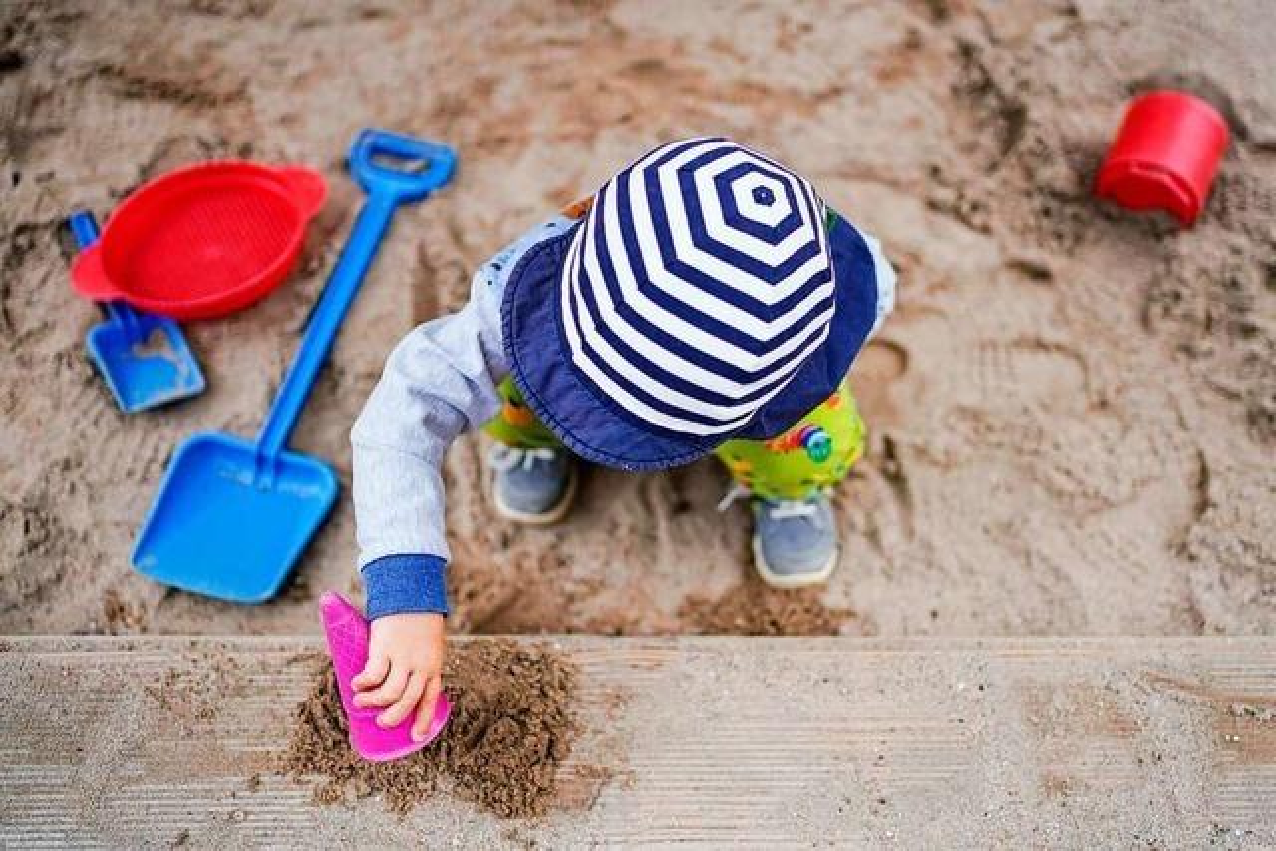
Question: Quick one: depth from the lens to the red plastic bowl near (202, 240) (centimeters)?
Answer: about 159.5 centimeters

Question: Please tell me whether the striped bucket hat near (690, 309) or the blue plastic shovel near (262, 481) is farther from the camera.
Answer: the blue plastic shovel

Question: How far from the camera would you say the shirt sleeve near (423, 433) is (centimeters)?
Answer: about 124.4 centimeters

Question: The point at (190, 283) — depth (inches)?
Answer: about 62.0 inches

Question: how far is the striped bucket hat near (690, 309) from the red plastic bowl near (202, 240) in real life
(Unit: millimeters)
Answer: about 647 millimeters

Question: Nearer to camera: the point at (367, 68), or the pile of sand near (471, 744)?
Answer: the pile of sand near (471, 744)

